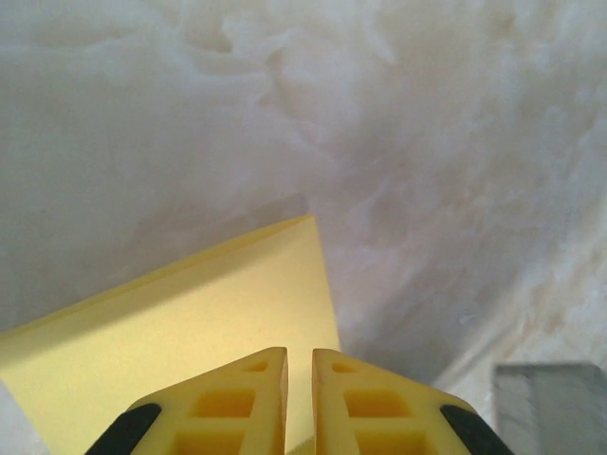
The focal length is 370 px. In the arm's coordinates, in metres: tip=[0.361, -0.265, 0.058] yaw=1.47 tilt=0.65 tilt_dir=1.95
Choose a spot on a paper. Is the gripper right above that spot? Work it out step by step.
Paper: at (251, 294)
Going straight down, the gripper lands at: (231, 313)
Gap right in the picture ≈ 0.007 m
Gap up in the picture ≈ 0.006 m
Picture right, in the arm's axes = (cos(yaw), sin(yaw)) = (cos(1.47), sin(1.47)) = (0.101, 0.995)
Picture up, in the arm's axes = (-sin(yaw), cos(yaw)) = (-0.995, 0.101)
Move = gap right * picture right + gap up * picture up = 0.007 * (0.101, 0.995) + 0.006 * (-0.995, 0.101) = (-0.005, 0.008) m
Target = tip + move = (0.361, -0.265) + (-0.005, 0.008) = (0.356, -0.257) m
Distance to move = sqrt((-0.005)^2 + 0.008^2) = 0.009 m
Lined up (within 0.02 m)? 0.009 < 0.02, so yes
